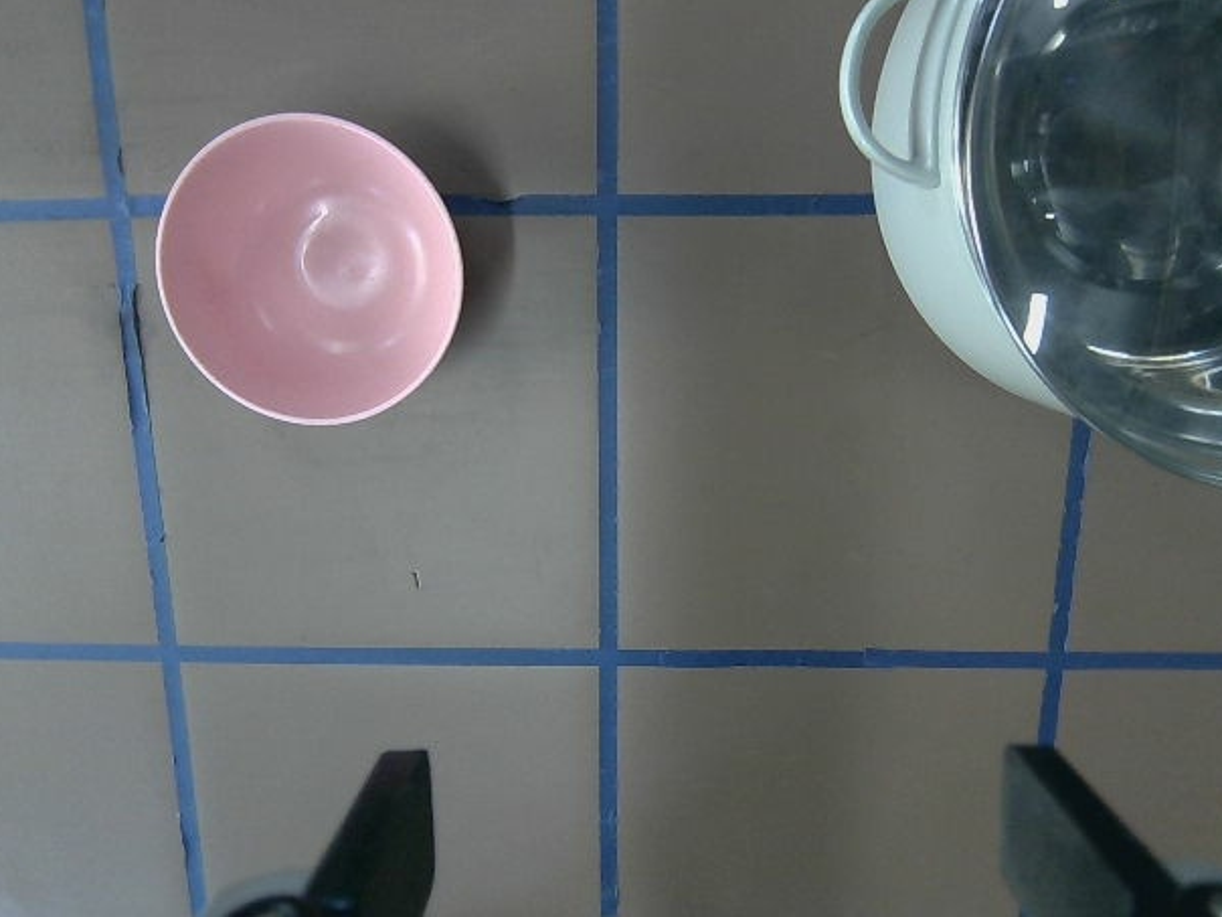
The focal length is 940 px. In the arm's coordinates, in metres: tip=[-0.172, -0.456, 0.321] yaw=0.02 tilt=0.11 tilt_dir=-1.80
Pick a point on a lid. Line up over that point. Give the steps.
Lid: at (1121, 162)
Where the gripper would land: (680, 414)
Offset right in the picture ≈ 0.190 m
Offset up in the picture ≈ 0.118 m
Picture right, in the arm's axes = (cos(yaw), sin(yaw)) = (cos(0.02), sin(0.02)) = (1.000, 0.020)
Picture up, in the arm's axes = (-sin(yaw), cos(yaw)) = (-0.020, 1.000)
Move = offset right * picture right + offset up * picture up = 0.190 * (1.000, 0.020) + 0.118 * (-0.020, 1.000) = (0.188, 0.122) m
New position = tip + move = (-0.172, -0.456) + (0.188, 0.122) = (0.016, -0.334) m
Distance to move = sqrt(0.188^2 + 0.122^2) = 0.224 m
Already lined up (within 0.02 m)? 0.224 >= 0.02, so no
